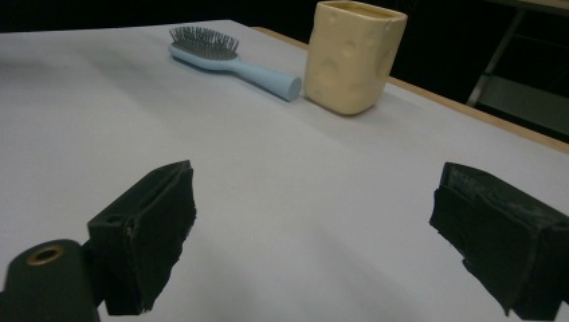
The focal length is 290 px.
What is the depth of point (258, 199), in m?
0.221
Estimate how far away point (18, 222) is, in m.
0.180
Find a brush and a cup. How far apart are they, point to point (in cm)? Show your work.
Brush: pixel (201, 47), depth ≈ 40.9 cm
Cup: pixel (358, 30), depth ≈ 28.8 cm
Offset in the image plane ≈ 19.2 cm
Depth offset = 40.9 - 28.8 = 12.1 cm
Total distance = √(offset in the image plane² + depth offset²) = √(19.2² + 12.1²) = 22.7 cm
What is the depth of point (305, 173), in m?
0.253
